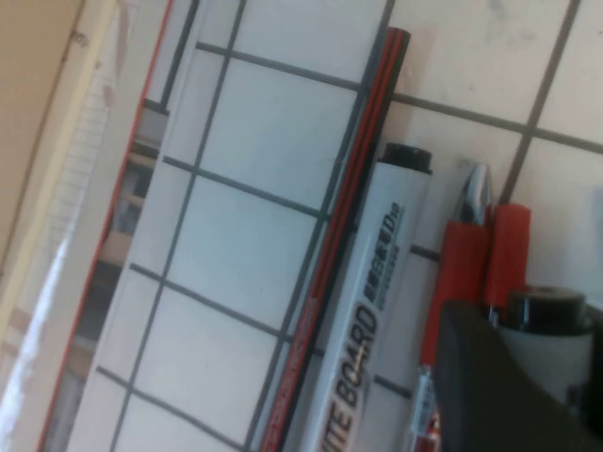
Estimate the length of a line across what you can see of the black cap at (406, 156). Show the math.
Physical size ≈ 1.3 cm
Edge pixels: (385, 151), (430, 162)
Size in the image = √((430 - 385)² + (162 - 151)²) = 46 px
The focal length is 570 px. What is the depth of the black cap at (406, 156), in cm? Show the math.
Depth = focal length × physical size / size in the image = 570 × 1.3 / 46 = 16.1 cm
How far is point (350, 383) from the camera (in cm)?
16.0
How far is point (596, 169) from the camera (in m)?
0.148
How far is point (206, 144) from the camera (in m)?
0.195
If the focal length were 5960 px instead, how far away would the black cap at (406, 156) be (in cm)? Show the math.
Depth = focal length × physical size / size in the image = 5960 × 1.3 / 46 = 168.4 cm
